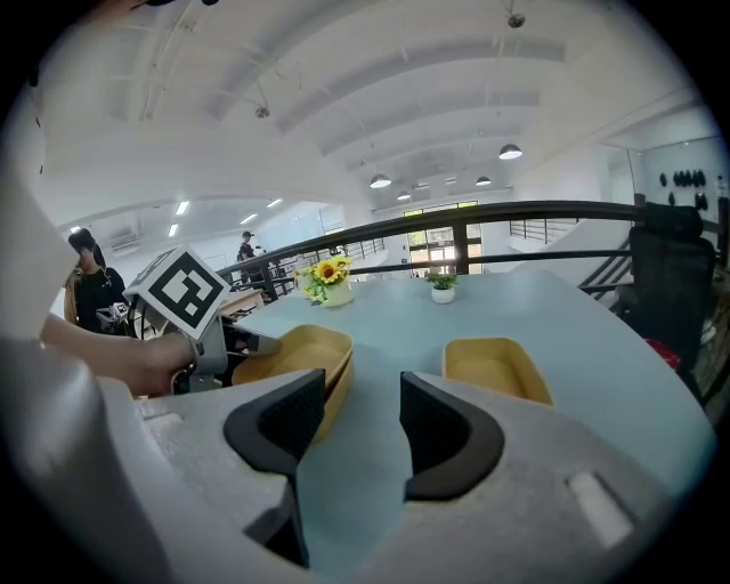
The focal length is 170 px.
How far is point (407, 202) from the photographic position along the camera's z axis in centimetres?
601.6

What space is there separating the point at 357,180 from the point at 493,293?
613.6 centimetres

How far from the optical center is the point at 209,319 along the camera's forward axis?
12.5 centimetres

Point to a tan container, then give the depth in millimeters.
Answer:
(492, 365), 210 millimeters

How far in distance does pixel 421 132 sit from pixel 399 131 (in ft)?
1.826

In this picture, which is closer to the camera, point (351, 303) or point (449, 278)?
point (449, 278)

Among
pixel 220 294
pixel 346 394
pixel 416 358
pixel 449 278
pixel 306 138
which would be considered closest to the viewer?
pixel 220 294

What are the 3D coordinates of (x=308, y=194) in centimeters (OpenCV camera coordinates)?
(-133.4, -235.6, 390.2)

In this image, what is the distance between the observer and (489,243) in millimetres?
4781

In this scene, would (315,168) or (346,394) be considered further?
(315,168)

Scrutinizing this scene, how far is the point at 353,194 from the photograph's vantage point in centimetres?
537.9

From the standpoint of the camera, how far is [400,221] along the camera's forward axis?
742 mm

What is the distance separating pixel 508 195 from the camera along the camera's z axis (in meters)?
4.383

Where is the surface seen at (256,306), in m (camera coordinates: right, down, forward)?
(-0.828, 0.136, 1.226)

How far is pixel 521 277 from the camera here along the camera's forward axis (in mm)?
472

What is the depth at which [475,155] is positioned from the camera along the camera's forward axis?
3796mm

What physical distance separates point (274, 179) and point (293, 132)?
3.891 feet

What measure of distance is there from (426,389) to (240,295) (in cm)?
148.7
